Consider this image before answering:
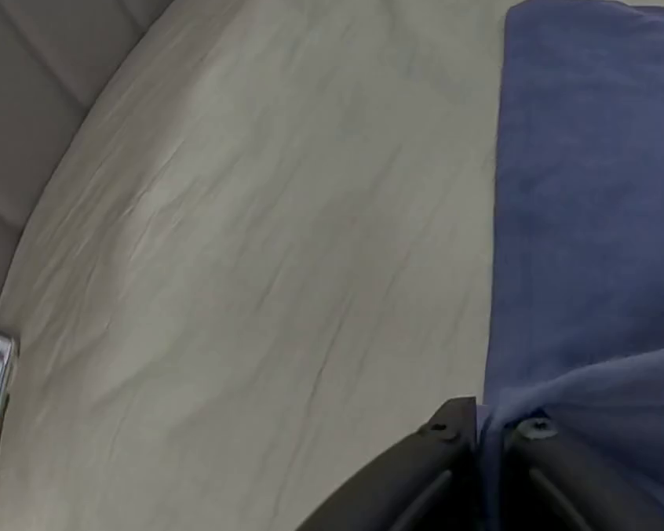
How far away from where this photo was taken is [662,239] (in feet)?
0.549

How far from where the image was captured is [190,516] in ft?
0.719

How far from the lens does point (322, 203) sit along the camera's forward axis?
26.6cm

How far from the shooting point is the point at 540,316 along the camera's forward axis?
0.596 ft

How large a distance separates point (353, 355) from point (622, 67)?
234 mm

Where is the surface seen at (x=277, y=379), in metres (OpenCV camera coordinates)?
(-0.030, 0.058, 0.229)

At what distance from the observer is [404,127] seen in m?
0.265

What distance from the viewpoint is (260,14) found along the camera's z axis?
16.59 inches

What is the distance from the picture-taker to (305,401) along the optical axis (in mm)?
217

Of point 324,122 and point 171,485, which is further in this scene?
point 324,122

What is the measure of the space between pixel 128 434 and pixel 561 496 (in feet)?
0.877

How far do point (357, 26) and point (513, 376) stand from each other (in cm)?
30.1

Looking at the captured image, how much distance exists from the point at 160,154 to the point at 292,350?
0.761 ft

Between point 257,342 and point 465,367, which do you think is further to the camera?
point 257,342

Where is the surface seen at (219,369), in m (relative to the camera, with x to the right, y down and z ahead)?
(-0.065, 0.058, 0.249)

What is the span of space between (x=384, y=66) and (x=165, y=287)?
0.215 m

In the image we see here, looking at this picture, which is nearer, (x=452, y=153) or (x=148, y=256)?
(x=452, y=153)

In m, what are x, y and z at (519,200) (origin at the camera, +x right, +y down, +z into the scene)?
(0.094, -0.033, 0.210)

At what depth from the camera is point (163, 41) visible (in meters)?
0.505

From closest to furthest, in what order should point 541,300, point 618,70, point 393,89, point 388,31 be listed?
point 541,300, point 618,70, point 393,89, point 388,31

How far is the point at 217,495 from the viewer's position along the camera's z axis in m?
0.217

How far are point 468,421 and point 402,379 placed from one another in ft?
0.344

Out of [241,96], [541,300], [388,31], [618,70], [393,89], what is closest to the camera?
[541,300]
